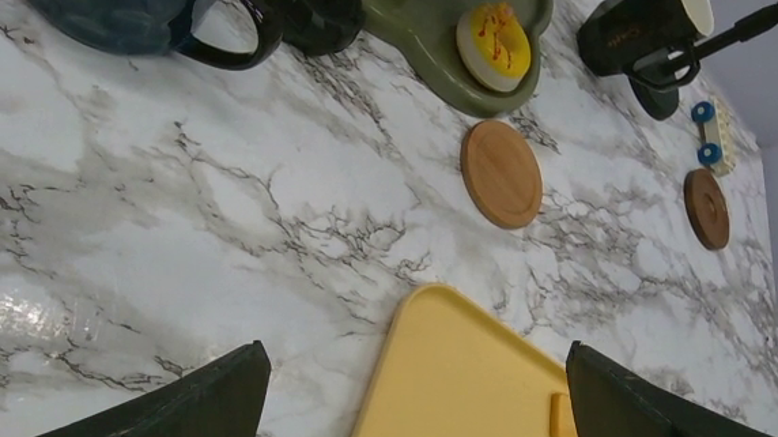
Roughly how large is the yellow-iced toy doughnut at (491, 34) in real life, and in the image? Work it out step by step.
True size ≈ 6.6 cm
Edge pixels: (473, 9), (516, 85)
Size in pixels = √((516 - 473)² + (85 - 9)²) = 87 px
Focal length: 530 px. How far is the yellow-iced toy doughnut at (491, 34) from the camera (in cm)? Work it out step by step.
Distance = focal length × true size / size in pixels = 530 × 6.6 / 87 = 40.2 cm
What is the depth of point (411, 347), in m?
0.339
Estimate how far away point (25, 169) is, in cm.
22.5
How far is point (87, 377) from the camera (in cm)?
22.6
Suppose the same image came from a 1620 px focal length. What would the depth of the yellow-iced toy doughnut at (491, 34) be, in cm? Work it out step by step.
Distance = focal length × true size / size in pixels = 1620 × 6.6 / 87 = 122.9 cm
